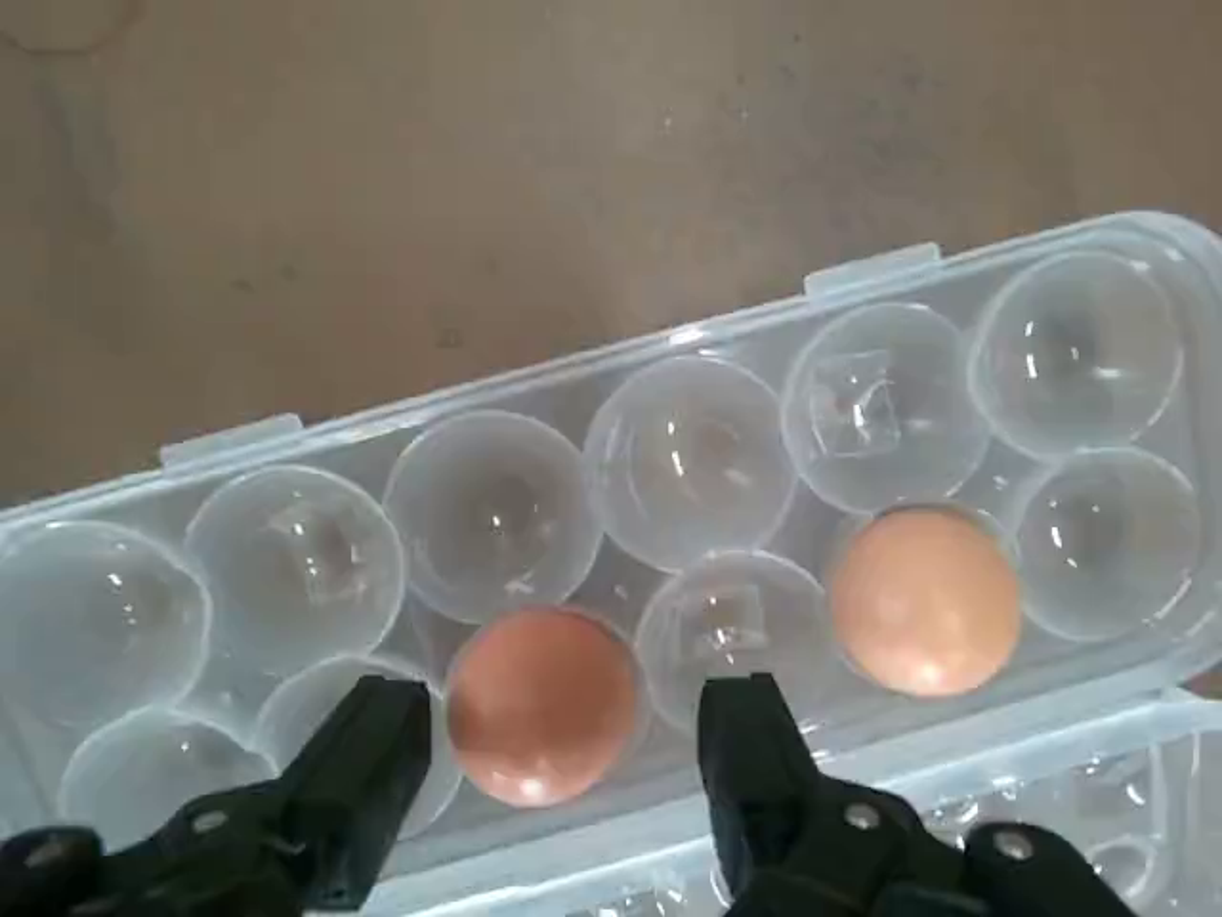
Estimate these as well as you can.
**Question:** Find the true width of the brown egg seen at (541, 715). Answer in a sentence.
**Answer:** To grasp the brown egg seen at (541, 715), the gripper must open about 1.7 in.

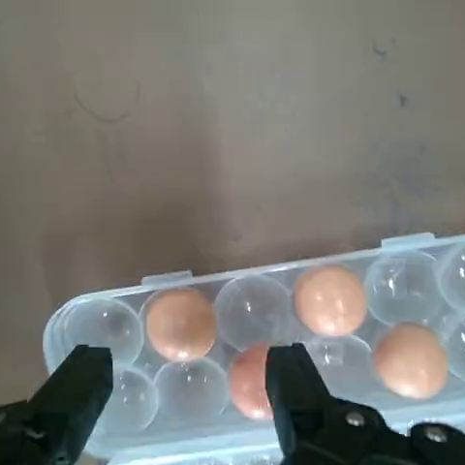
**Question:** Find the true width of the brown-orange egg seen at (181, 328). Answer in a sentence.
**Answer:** To grasp the brown-orange egg seen at (181, 328), the gripper must open about 1.6 in.

